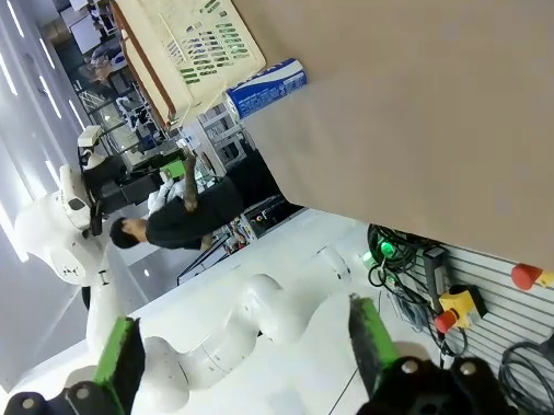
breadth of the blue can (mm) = 48
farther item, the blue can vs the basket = basket
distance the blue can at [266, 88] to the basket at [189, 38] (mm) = 209
